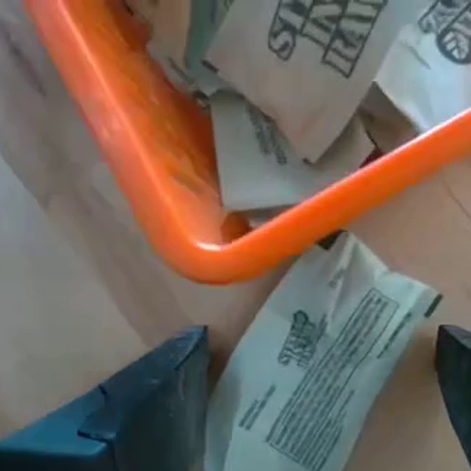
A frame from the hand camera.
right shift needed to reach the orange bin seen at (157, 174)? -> no
